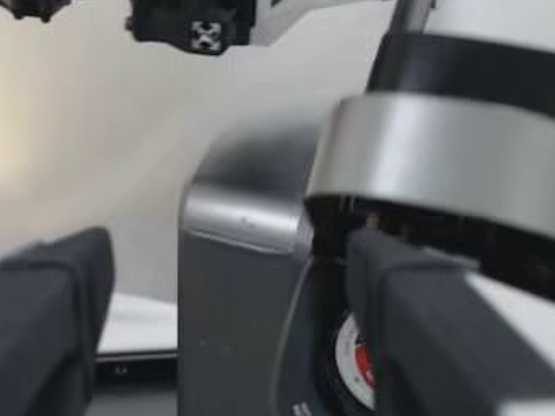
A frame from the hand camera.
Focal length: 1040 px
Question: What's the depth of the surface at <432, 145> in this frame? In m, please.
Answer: About 0.304 m.

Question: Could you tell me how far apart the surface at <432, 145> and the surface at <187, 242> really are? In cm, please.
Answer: About 14.1 cm.

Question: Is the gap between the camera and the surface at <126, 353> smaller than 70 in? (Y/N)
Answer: Y.

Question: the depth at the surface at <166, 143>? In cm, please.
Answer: About 95.9 cm.

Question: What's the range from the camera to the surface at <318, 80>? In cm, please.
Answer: About 91.7 cm.

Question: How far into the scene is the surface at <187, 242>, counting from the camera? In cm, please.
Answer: About 41.5 cm.

